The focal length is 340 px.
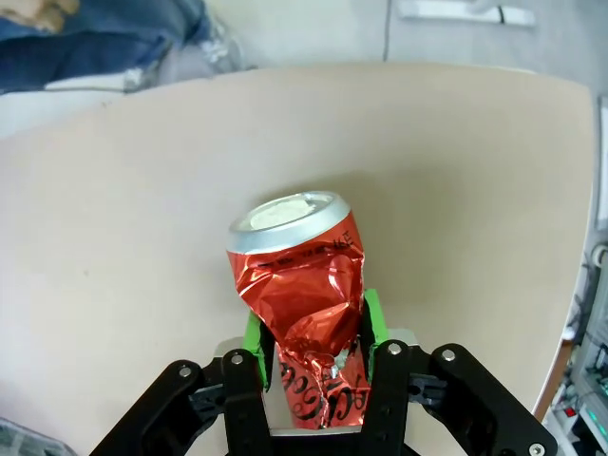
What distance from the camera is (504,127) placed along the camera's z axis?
142 mm

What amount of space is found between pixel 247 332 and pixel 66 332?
16.9 centimetres

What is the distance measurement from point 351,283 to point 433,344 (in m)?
0.09

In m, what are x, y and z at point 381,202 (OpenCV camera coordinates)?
(0.036, -0.015, 0.158)

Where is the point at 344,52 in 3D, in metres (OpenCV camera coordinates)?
(0.112, -0.509, 0.879)

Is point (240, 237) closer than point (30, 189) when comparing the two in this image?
Yes

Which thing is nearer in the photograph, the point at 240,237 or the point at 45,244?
the point at 240,237

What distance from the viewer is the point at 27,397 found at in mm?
239

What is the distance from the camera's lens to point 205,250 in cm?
17.1

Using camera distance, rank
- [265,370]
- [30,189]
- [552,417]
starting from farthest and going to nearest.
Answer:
[552,417]
[30,189]
[265,370]

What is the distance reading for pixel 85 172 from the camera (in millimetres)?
161

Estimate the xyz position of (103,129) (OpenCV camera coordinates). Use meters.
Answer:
(-0.105, -0.054, 0.154)

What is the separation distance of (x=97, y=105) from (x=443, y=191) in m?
0.18

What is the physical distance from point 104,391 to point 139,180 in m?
0.17

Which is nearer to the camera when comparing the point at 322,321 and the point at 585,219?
the point at 322,321

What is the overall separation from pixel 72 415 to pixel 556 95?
0.43 meters

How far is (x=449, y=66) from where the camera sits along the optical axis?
0.14 meters

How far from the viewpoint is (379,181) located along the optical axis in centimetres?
15.5

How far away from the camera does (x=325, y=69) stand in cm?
14.1

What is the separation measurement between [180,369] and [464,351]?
0.09 meters

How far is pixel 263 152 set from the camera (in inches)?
6.07

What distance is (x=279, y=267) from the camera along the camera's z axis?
0.396 feet

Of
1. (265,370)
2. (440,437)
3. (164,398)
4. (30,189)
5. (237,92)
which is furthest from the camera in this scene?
(440,437)
